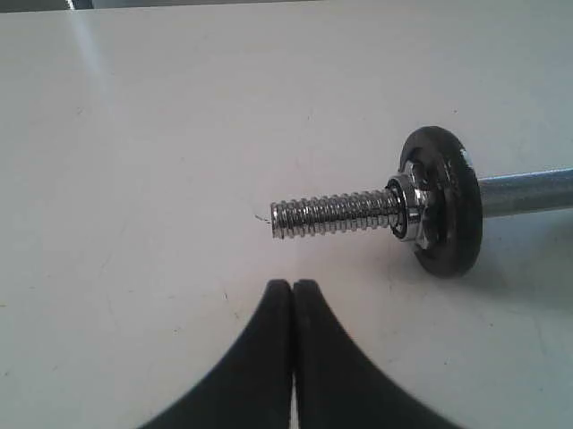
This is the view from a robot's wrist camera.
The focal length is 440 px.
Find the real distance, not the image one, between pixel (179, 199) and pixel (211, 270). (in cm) I'd say 6.0cm.
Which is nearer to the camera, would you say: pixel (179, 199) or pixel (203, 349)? Pixel (203, 349), I think.
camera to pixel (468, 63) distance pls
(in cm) Approximately 40.8cm.
